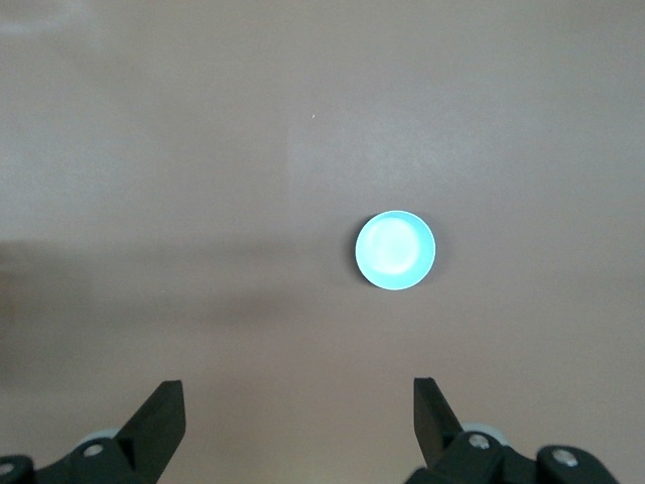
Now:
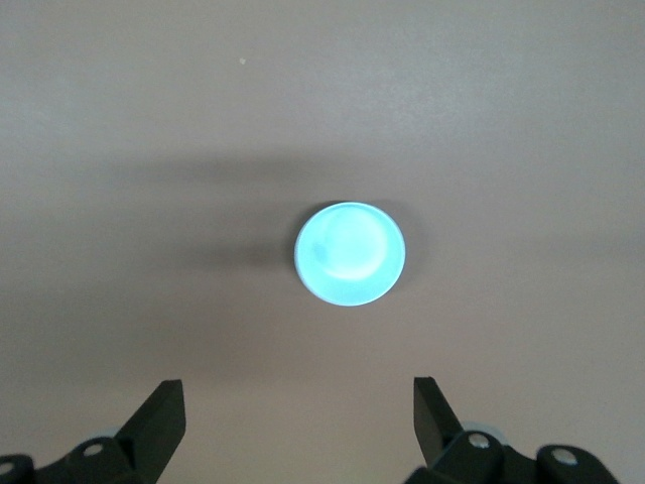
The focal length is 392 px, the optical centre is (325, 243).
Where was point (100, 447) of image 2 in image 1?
on the gripper
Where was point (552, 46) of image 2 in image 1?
[526, 103]
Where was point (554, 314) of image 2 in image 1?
[550, 297]
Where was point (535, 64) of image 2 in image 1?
[516, 114]
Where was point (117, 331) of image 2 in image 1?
[205, 324]
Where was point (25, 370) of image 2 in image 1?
[125, 362]
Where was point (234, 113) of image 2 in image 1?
[306, 152]
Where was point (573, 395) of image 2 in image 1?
[573, 366]
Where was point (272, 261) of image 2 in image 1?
[332, 262]
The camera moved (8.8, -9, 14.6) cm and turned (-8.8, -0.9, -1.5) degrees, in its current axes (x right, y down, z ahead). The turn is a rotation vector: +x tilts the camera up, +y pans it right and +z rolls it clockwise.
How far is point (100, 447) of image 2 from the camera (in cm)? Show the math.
Same point in image 1: it moves with the camera, so can't triangulate
Depth ≈ 10.4 cm
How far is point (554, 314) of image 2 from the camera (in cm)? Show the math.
Same point in image 1: (550, 297)
Lens distortion: small
Without the rotation = (550, 297) rotated by (8.8, 0.9, 1.5) degrees = (555, 243)
Parallax in y = 243 - 314 = -71 px
Pixels from centre = 243 - 243 = 0 px
Depth = (focal length * move down - pixels from centre * move ahead) / parallax = (392 * (-9) - 0 * 14.6) / (-71) = (-3528 - 0) / (-71) = -3528 / (-71) = 49.7 cm
